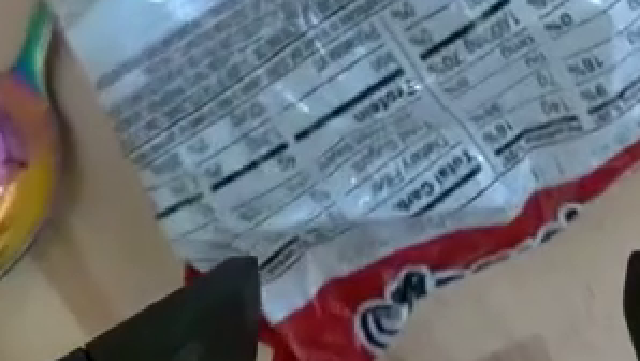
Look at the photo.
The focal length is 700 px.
<question>Which is farther from the spot the photo was taken from, the spot at pixel <299, 334> or the printed nutrition panel at <458, 29>?</question>
<answer>the spot at pixel <299, 334></answer>
<question>depth of the spot at pixel <570, 46>
In centimetres, please.</question>
<answer>roughly 8.9 cm</answer>
<question>Which one's nearer, the spot at pixel <346, 119> or the spot at pixel <398, 353>?</question>
<answer>the spot at pixel <346, 119></answer>
